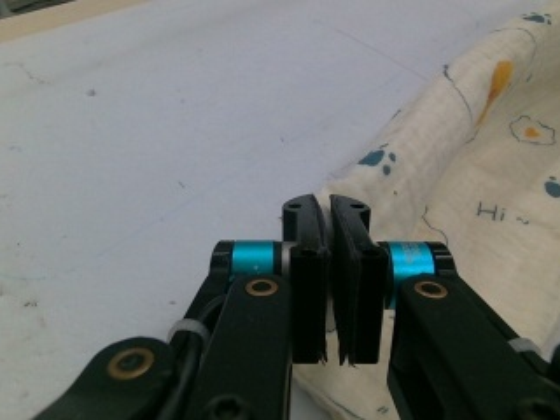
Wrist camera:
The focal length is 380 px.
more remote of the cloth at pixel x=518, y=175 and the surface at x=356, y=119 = the surface at x=356, y=119
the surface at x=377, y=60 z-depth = 29.4 cm
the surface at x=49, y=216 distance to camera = 18.1 cm
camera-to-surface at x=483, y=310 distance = 6.9 cm
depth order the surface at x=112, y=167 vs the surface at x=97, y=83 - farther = the surface at x=97, y=83
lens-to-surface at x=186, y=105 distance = 24.1 cm
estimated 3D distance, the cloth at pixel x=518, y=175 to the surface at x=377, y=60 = 14.0 cm
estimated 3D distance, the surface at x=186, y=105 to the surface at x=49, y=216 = 10.4 cm
